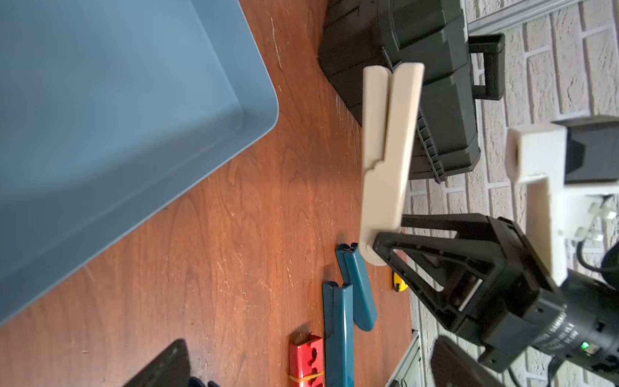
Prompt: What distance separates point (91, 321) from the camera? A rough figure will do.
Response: 15cm.

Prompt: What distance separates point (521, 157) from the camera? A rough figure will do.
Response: 13cm.

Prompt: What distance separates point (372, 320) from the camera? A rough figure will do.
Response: 39cm.

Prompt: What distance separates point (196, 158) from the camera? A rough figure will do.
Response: 21cm.

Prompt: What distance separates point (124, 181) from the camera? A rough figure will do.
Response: 17cm.

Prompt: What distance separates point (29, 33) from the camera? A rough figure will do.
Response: 14cm.

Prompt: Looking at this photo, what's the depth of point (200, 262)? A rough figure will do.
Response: 21cm.

